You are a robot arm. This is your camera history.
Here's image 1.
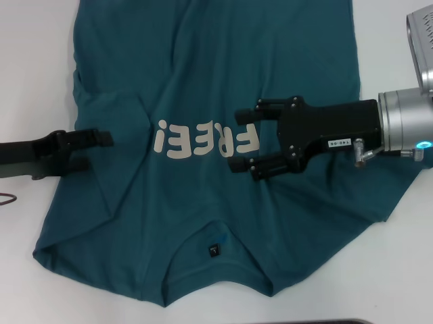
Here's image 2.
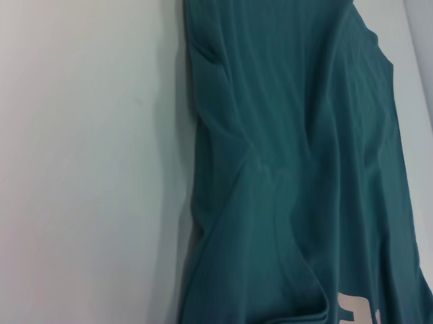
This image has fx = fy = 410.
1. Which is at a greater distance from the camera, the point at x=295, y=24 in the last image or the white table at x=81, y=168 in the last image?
the point at x=295, y=24 in the last image
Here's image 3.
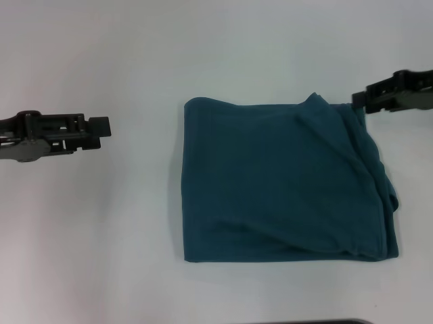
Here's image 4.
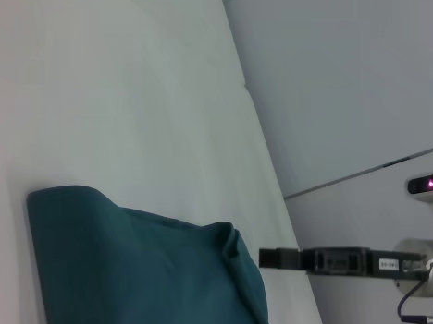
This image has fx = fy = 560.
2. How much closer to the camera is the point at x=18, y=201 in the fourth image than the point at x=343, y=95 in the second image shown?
0.113 m
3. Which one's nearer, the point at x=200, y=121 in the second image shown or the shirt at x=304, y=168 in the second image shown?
the point at x=200, y=121 in the second image shown
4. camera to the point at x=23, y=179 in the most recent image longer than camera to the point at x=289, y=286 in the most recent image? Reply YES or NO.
NO
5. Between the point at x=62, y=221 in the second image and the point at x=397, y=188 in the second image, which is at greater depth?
the point at x=397, y=188 in the second image
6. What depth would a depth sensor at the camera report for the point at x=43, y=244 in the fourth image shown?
about 0.333 m
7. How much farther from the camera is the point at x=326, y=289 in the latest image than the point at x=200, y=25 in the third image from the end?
0.662 m
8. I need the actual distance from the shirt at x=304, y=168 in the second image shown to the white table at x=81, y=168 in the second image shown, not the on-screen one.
about 0.204 m
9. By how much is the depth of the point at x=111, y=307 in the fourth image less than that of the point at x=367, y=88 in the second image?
0.235 m
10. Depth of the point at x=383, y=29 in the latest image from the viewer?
about 0.928 m
